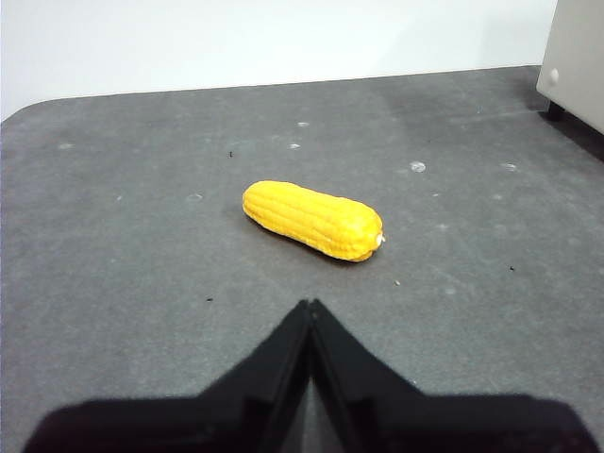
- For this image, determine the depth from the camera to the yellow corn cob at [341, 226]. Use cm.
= 30.3
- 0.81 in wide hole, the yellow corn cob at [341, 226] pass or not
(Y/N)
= N.
